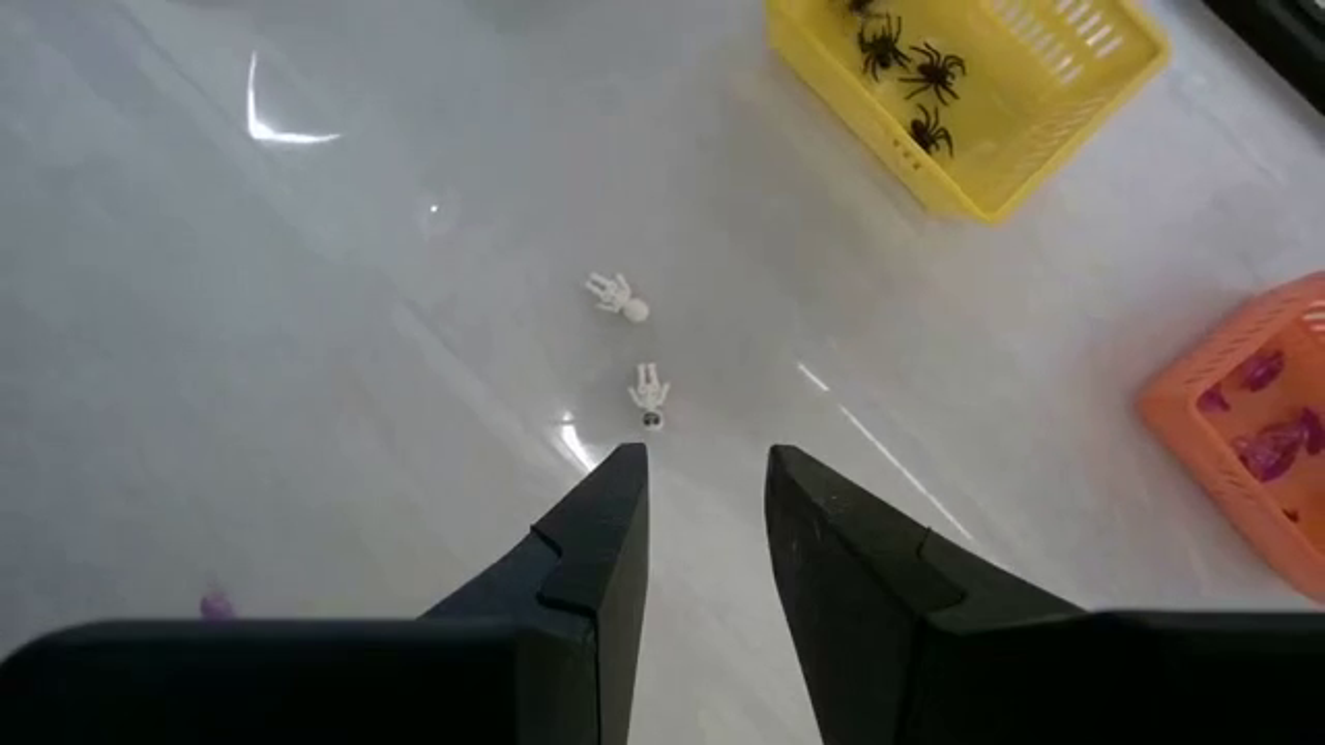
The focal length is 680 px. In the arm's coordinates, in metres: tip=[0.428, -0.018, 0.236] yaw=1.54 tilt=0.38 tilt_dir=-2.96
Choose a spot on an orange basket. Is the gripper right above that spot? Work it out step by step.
Orange basket: at (1263, 443)
Spot straight below the gripper: (718, 412)
Offset right in the image ≈ 0.276 m
Offset up in the image ≈ -0.015 m
Image right, in the arm's axes = (cos(yaw), sin(yaw)) = (cos(1.54), sin(1.54)) = (0.031, 1.000)
Image up, in the arm's axes = (-sin(yaw), cos(yaw)) = (-1.000, 0.031)
Move = offset right × image right + offset up × image up = 0.276 × (0.031, 1.000) + (-0.015) × (-1.000, 0.031) = (0.024, 0.276) m
Target = tip + move = (0.428, -0.018) + (0.024, 0.276) = (0.452, 0.258) m
Distance to move = √(0.024² + 0.276²) = 0.277 m
Lined up (within 0.02 m)? 0.277 ≥ 0.02, so no
